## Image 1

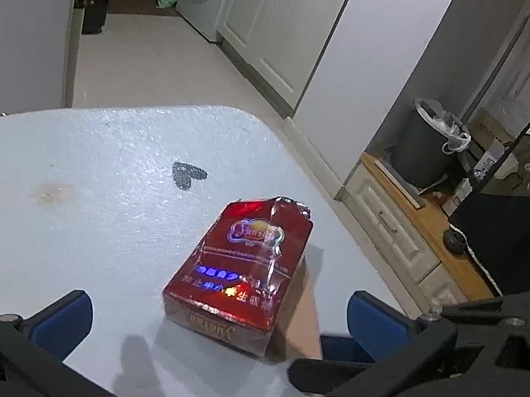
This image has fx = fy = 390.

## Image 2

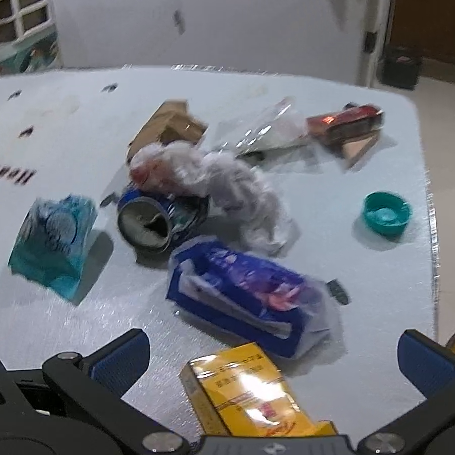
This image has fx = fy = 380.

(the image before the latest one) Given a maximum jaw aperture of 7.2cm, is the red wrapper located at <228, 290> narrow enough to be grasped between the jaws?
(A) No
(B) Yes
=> B
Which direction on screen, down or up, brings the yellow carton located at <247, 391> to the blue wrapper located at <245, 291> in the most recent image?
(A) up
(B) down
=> A
